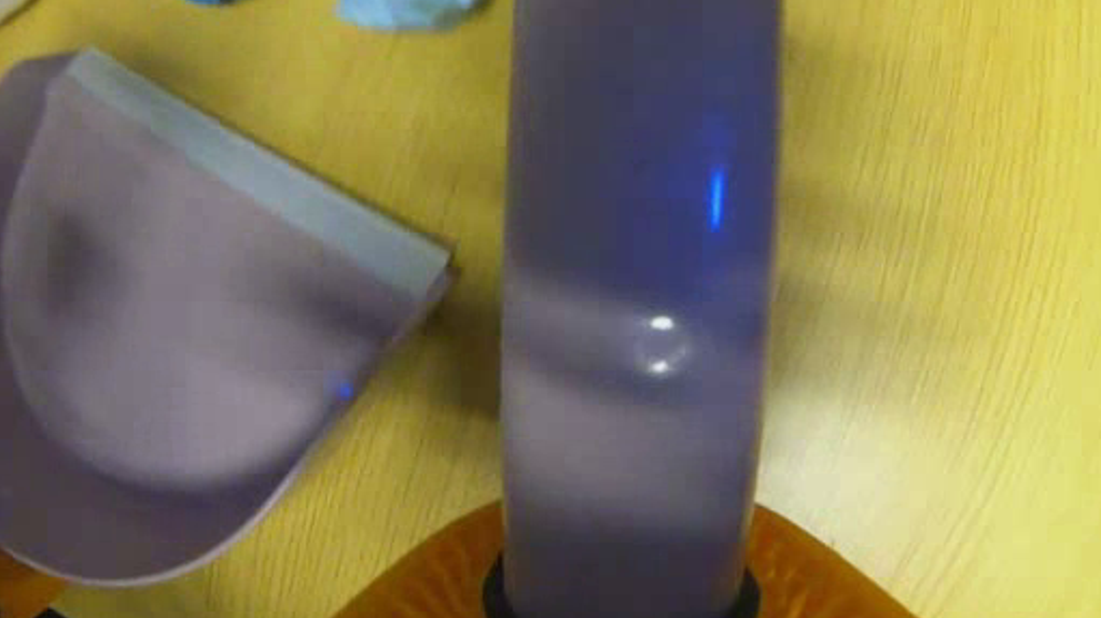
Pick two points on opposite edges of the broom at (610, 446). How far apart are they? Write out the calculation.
Real size ~ 3.5 cm
Opposite edges: (503, 442), (757, 453)
Apparent size = sqrt((757 - 503)**2 + (453 - 442)**2) = 254 px
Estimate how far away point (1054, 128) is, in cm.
18.1
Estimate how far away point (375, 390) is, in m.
0.191
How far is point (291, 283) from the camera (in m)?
0.193
